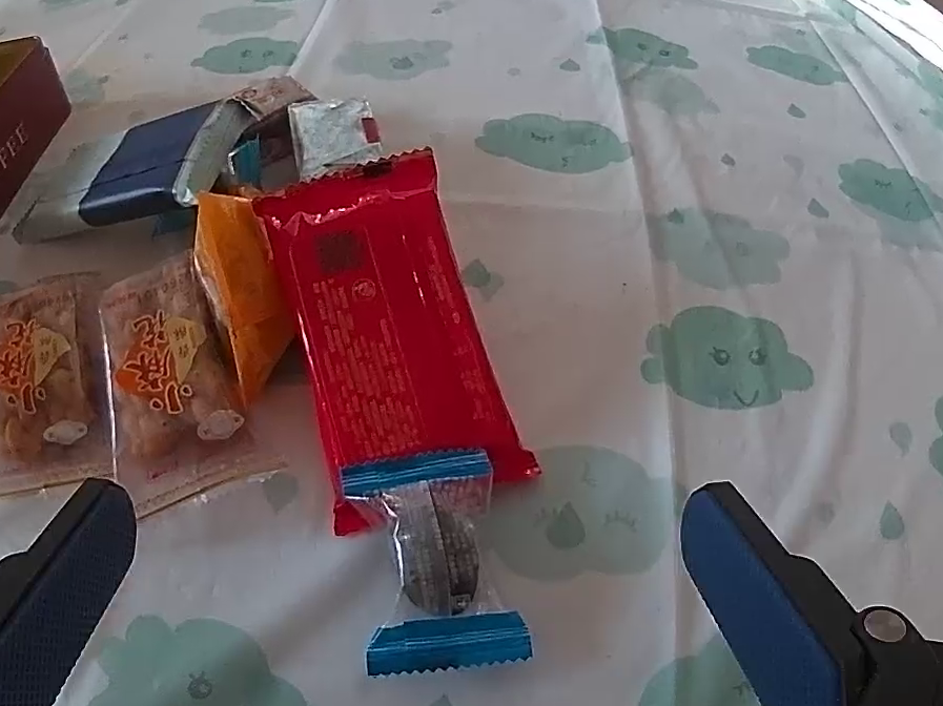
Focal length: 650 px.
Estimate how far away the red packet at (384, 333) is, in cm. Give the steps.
Physical span ~ 9.2 cm
Edge pixels: (334, 173), (422, 452)
Apparent span = sqrt((422 - 334)**2 + (452 - 173)**2) = 293 px
Depth = focal length * physical span / apparent span = 650 * 9.2 / 293 = 20.4 cm
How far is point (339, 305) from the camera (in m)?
0.194
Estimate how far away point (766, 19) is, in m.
0.381
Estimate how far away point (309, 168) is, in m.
0.244
